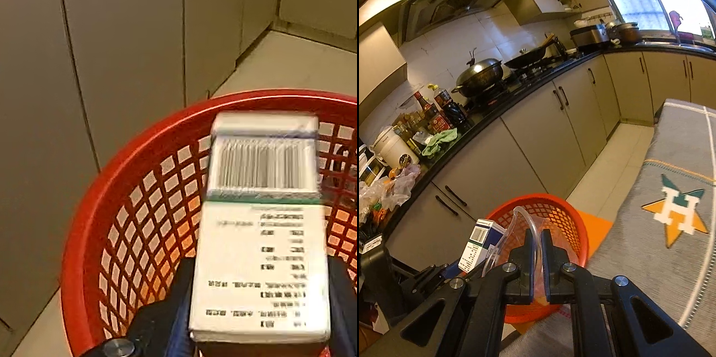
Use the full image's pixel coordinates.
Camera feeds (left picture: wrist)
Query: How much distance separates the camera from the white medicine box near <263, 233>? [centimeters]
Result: 10.7 centimeters.
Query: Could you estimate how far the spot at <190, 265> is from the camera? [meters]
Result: 0.113 meters.
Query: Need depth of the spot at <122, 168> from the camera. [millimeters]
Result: 190 millimeters.
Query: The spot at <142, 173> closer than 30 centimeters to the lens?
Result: Yes.
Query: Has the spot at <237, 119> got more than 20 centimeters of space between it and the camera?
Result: No.
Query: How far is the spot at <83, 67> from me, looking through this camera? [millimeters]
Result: 735 millimeters.
